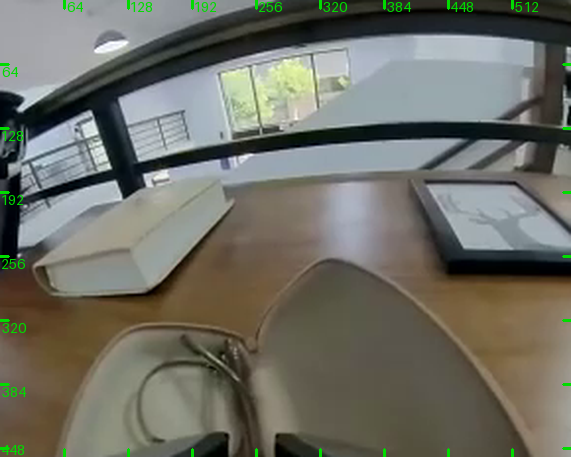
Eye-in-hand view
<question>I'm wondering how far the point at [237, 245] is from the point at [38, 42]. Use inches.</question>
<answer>About 229.7 inches.</answer>
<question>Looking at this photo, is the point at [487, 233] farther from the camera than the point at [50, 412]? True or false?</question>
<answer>True.</answer>
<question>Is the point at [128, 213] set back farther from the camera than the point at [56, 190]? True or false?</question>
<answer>False.</answer>
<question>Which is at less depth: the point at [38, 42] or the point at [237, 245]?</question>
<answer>The point at [237, 245].</answer>
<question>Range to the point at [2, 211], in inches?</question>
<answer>About 23.1 inches.</answer>
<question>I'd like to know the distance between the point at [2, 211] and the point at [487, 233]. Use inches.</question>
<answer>About 38.0 inches.</answer>
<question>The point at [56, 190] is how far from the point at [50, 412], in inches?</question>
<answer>About 32.7 inches.</answer>
